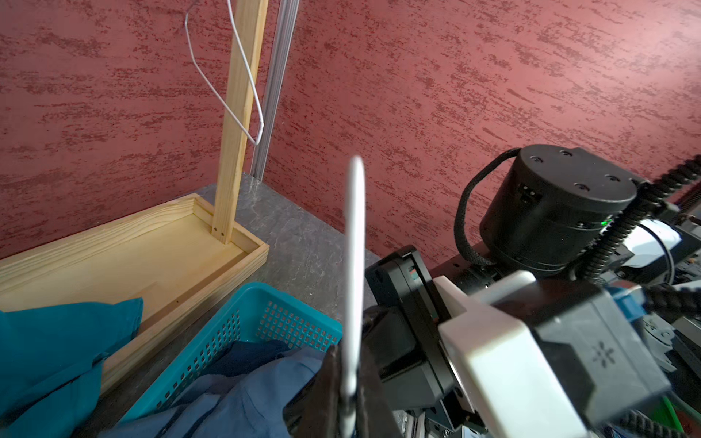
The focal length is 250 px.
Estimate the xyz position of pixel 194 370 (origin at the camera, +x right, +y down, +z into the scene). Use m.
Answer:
(-0.203, 0.189, 0.324)

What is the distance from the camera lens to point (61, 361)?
328 mm

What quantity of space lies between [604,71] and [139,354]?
946 millimetres

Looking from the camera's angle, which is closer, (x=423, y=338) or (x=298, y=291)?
(x=423, y=338)

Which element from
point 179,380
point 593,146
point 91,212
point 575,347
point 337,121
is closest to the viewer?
point 575,347

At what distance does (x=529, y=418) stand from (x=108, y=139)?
0.645 metres

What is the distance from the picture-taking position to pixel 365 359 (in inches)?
3.27

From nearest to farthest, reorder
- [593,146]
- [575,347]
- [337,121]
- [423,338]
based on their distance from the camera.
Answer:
[575,347] → [423,338] → [593,146] → [337,121]

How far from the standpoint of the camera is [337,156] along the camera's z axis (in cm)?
78.0

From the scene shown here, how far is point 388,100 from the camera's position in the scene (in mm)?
664

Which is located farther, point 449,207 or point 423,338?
point 449,207

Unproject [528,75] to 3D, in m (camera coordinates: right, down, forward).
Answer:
(0.397, -0.292, 0.540)

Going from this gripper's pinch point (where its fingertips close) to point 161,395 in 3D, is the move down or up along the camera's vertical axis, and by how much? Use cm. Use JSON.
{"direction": "down", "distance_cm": 13.9}

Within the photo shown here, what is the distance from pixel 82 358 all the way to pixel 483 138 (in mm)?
840

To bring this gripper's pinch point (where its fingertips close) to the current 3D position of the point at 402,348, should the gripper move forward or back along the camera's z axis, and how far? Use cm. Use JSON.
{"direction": "forward", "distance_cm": 3.9}

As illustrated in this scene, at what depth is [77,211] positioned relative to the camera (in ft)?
1.523

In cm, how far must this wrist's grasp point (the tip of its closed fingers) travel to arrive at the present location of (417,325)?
5.7

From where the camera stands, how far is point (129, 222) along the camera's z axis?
484 mm

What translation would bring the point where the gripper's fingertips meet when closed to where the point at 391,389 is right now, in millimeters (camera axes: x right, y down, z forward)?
(23, 34, 33)

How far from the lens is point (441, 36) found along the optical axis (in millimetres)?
571

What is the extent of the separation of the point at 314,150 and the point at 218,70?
320mm

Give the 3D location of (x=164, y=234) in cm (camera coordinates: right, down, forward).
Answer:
(-40.6, 3.5, 54.5)

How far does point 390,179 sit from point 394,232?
0.546ft

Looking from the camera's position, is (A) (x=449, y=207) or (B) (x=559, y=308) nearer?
(B) (x=559, y=308)

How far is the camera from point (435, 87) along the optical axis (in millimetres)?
612

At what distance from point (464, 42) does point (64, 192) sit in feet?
2.766

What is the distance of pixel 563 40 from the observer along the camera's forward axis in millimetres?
500
